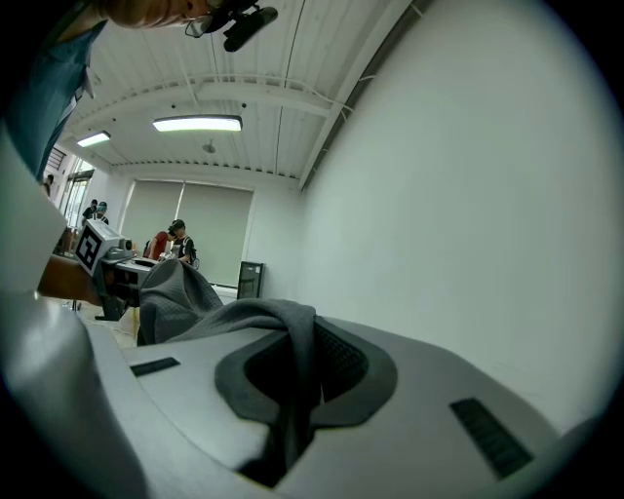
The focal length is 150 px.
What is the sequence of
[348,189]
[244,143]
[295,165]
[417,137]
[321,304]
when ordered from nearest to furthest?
[417,137]
[348,189]
[321,304]
[244,143]
[295,165]

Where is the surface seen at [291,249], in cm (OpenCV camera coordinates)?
(-46.0, 8.1, 284.8)

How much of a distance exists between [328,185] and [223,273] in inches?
103.20

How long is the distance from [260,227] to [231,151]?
151.4 centimetres

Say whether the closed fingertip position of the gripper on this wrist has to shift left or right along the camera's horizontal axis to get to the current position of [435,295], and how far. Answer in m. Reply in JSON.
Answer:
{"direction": "right", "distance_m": 0.400}

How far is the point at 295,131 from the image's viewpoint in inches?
65.46

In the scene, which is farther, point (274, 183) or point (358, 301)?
point (274, 183)

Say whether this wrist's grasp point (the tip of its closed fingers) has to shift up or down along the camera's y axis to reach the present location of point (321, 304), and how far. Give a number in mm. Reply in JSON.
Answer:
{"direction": "down", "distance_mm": 511}

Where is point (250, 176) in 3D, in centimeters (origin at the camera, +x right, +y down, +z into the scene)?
(-135.0, -145.0, 276.3)

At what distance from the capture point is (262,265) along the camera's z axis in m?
2.345

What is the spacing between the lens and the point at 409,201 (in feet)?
1.742

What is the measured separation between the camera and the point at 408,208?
541mm

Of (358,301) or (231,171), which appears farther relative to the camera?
(231,171)

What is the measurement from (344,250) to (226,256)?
263.7 cm

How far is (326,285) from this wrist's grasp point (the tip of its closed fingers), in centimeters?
123.8

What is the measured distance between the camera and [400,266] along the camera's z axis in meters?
0.553

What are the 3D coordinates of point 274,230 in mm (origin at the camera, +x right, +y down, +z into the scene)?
(-790, -305, 2826)

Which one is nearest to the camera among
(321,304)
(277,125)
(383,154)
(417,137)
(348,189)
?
(417,137)

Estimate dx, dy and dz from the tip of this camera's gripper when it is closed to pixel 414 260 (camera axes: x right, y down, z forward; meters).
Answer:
(0.385, 0.003, 0.381)

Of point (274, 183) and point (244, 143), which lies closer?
point (244, 143)

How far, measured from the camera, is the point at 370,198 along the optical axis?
0.814 metres

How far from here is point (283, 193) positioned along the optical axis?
2928mm

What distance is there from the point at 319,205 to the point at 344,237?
925 millimetres

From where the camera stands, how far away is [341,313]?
95.1 cm

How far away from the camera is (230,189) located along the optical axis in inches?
110.43

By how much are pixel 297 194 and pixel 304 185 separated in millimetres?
237

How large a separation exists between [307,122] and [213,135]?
1504 mm
